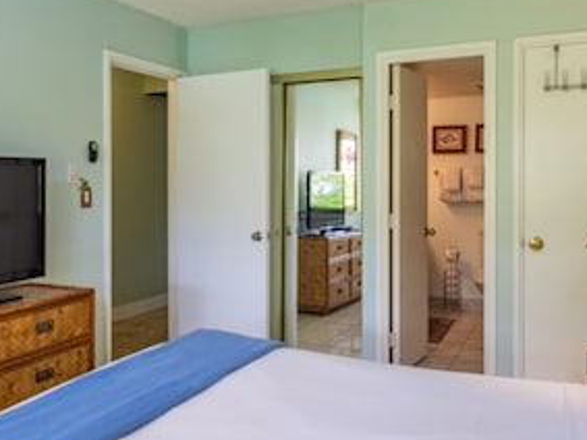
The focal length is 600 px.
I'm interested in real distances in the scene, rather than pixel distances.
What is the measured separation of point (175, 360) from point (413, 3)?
2.61m

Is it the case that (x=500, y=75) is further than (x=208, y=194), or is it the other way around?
(x=208, y=194)

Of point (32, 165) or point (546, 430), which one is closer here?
point (546, 430)

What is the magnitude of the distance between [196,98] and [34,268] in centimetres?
179

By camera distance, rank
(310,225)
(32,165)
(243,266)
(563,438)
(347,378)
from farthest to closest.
(310,225), (243,266), (32,165), (347,378), (563,438)

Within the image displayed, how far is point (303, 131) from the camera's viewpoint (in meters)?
6.42

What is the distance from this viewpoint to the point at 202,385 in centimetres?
201

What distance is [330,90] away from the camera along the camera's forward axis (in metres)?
6.79

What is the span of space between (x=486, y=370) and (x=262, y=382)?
199 cm

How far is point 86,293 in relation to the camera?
116 inches

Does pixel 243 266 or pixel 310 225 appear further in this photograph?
pixel 310 225

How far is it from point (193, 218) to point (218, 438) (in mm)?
2740

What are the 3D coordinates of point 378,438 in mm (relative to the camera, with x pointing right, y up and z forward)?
(225, -578, 1638)

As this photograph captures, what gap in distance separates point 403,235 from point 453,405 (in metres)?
2.16

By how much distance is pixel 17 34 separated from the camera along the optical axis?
307cm

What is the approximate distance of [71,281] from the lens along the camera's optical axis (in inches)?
137

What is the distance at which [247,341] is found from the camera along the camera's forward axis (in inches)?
98.1

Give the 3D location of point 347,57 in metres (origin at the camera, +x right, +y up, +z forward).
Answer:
(0.36, 1.10, 3.95)

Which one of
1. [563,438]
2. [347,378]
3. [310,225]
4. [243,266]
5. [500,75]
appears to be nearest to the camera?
[563,438]

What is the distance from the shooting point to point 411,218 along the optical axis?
13.6 feet

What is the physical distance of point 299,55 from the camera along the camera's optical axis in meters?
4.09

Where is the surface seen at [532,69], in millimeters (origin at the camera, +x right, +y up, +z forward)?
(1352, 861, 3376)

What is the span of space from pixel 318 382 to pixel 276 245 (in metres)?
2.34
